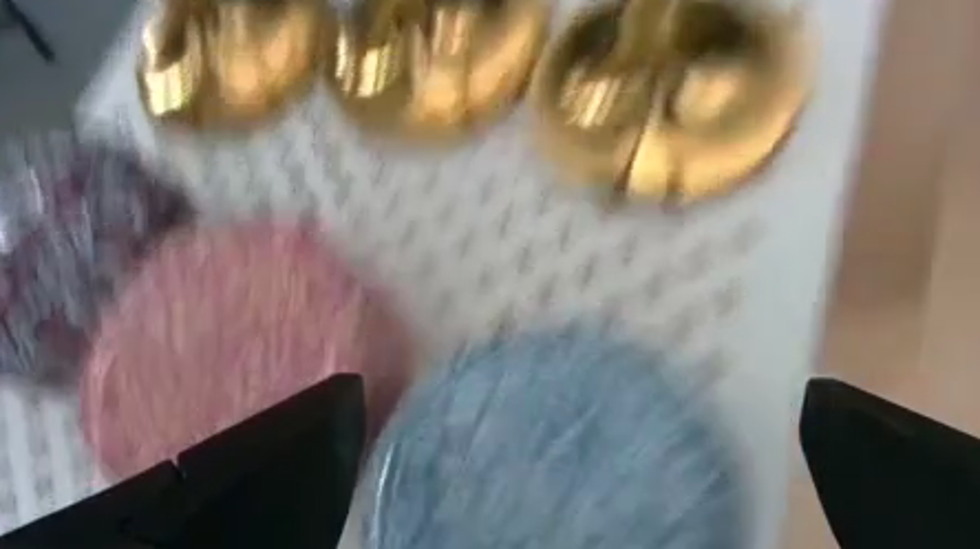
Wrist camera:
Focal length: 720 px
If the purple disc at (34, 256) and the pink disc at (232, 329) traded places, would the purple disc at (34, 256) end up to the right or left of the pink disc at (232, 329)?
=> right
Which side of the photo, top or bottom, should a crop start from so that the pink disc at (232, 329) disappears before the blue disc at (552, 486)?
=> top
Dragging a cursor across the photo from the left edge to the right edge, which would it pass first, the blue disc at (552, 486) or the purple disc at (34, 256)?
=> the purple disc
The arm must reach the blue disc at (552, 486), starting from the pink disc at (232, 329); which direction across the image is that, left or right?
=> right
